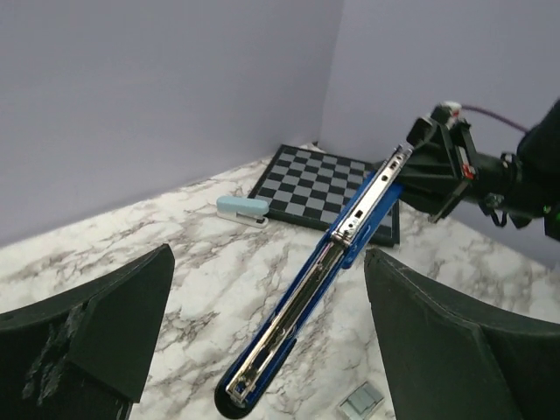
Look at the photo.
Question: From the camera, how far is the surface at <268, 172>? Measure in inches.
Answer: The surface at <268, 172> sits about 31.9 in away.

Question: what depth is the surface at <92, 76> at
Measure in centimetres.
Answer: Looks like 54.1 cm.

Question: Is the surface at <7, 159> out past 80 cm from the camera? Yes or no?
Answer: no

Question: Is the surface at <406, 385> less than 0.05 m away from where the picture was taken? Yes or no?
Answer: no

